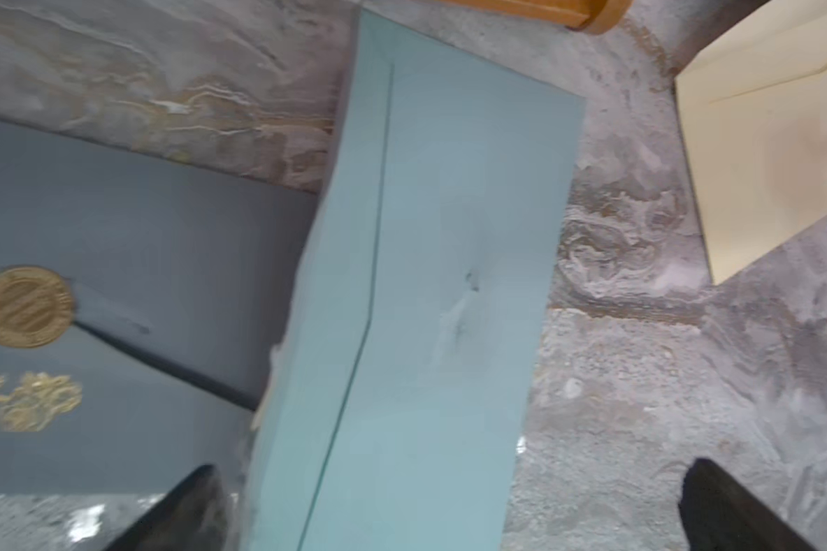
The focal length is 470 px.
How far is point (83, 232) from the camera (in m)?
0.153
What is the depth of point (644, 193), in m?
0.241
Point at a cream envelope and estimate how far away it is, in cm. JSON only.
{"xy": [804, 95], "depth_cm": 27.6}
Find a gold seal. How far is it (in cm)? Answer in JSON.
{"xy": [26, 302], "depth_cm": 14.8}
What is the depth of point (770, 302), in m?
0.284
